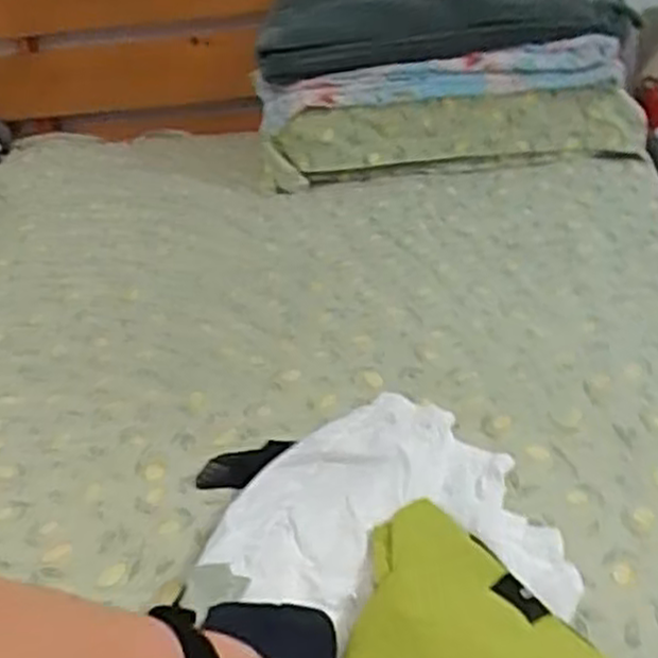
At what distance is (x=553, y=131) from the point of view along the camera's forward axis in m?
1.386

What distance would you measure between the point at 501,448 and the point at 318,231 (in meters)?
0.605

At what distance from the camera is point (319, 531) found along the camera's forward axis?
75.0 cm

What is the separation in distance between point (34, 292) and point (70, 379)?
26.1 cm

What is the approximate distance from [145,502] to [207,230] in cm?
62.5

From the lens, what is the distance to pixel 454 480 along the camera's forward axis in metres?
0.779

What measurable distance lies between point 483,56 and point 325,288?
0.530 metres

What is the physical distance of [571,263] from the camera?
1.145 metres

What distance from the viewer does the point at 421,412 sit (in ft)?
2.812

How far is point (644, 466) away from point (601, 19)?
89.3 cm

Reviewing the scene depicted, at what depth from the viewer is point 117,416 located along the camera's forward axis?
0.953 meters

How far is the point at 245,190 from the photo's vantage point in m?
1.535

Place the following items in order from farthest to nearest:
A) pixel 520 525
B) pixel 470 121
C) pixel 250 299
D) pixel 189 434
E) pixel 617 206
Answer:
pixel 470 121 > pixel 617 206 > pixel 250 299 > pixel 189 434 > pixel 520 525

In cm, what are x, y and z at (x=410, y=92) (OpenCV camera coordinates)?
(13.7, -40.0, 137.4)

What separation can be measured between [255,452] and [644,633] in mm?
405

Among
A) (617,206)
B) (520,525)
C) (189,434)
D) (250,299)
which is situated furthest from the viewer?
(617,206)

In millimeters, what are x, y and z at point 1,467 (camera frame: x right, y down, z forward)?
(-350, 148, 889)

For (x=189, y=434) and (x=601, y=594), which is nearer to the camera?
(x=601, y=594)

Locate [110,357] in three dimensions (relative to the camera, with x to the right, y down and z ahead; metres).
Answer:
(-0.279, 0.036, 1.057)

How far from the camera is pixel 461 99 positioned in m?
1.404

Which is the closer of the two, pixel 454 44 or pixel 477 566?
pixel 477 566

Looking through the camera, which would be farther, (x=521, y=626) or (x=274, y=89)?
(x=274, y=89)

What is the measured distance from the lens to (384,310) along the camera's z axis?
3.552 ft
